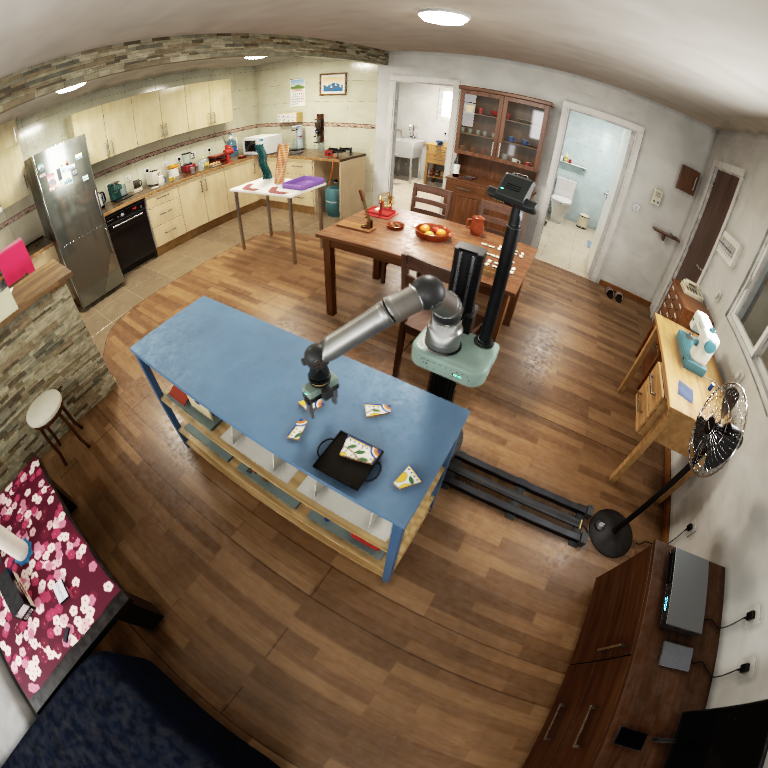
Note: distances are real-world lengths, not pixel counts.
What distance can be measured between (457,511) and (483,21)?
10.085ft

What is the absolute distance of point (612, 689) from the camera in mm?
779

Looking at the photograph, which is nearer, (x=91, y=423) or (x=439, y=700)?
(x=439, y=700)

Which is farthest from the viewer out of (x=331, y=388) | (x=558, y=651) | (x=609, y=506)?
(x=609, y=506)

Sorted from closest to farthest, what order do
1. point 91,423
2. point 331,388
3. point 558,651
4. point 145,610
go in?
point 331,388 → point 145,610 → point 558,651 → point 91,423

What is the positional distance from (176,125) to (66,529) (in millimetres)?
4776

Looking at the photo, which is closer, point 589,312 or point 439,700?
point 439,700

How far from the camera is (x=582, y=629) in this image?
1.291 meters

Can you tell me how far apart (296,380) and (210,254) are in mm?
3516

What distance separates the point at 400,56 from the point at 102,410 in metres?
5.002

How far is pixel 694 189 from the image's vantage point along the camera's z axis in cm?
246.4

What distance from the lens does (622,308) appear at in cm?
354.3

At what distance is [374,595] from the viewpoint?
59.87 inches

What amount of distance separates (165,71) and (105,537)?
4.954 meters

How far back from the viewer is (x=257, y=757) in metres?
0.802

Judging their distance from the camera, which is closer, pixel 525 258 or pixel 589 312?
pixel 525 258

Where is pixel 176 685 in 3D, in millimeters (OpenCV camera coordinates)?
(-917, 1332, 1009)

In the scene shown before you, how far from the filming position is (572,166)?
5037 mm

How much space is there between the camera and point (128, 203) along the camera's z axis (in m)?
3.136

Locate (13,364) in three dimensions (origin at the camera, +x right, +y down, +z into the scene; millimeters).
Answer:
(-2394, -126, 1450)

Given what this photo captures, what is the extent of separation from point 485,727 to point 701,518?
155.7 cm

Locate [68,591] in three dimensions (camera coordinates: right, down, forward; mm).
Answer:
(-1373, 903, 954)

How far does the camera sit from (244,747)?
82.9 cm
